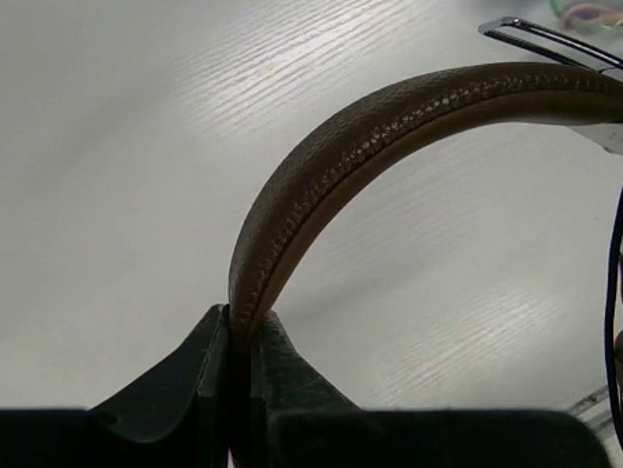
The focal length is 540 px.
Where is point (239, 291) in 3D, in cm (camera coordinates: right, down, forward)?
(-1.6, 1.3, 12.0)

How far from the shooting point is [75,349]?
318 millimetres

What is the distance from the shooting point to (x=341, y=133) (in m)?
0.118

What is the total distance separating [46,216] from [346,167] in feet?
0.872

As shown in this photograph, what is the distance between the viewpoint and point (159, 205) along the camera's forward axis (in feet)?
1.075

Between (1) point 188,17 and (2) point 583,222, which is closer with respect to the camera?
(1) point 188,17

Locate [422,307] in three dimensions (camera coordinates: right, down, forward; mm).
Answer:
(70, 47, 348)

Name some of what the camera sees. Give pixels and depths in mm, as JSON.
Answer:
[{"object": "brown headband", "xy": [371, 127], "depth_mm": 115}]

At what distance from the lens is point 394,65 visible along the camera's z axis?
0.350 meters

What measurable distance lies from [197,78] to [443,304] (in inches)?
8.25

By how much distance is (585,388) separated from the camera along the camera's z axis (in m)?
0.361

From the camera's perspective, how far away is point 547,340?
358 mm

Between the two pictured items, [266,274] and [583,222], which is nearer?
[266,274]

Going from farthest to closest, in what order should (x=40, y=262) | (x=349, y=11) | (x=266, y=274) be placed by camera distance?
(x=349, y=11)
(x=40, y=262)
(x=266, y=274)

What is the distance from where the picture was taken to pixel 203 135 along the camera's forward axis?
33.3 centimetres

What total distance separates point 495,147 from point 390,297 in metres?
0.117

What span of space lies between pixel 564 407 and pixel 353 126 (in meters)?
0.317

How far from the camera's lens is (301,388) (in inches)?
3.43
